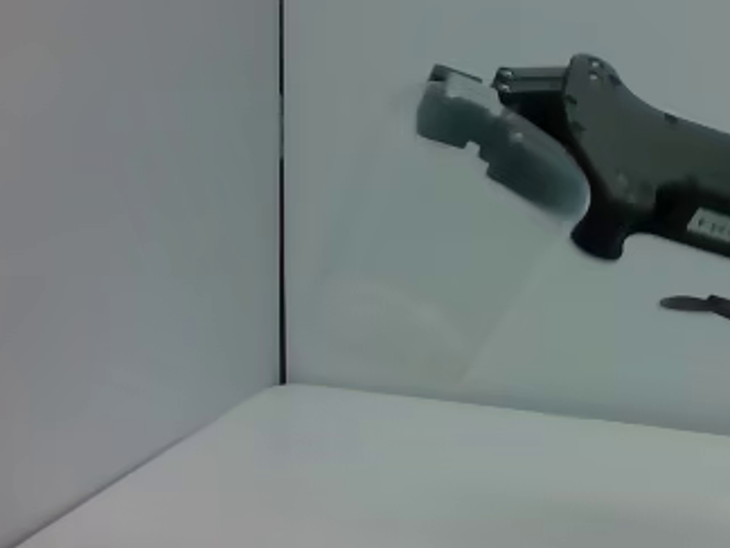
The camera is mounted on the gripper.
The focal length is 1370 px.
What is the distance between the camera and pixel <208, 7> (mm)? It's 838 millimeters away.
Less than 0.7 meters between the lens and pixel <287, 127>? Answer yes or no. no
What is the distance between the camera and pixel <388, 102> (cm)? 91.9 centimeters or so.
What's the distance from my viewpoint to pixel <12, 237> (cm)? Estimated at 67.6 centimeters.
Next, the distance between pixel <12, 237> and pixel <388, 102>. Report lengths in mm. My estimate is 323 millimeters.
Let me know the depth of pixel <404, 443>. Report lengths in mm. Looks like 853 millimeters.
